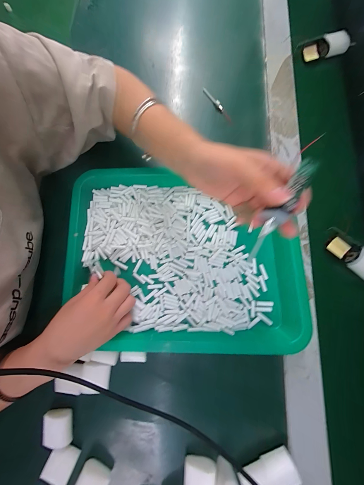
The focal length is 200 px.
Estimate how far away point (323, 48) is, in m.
0.37
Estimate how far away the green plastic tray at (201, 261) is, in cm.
29.4
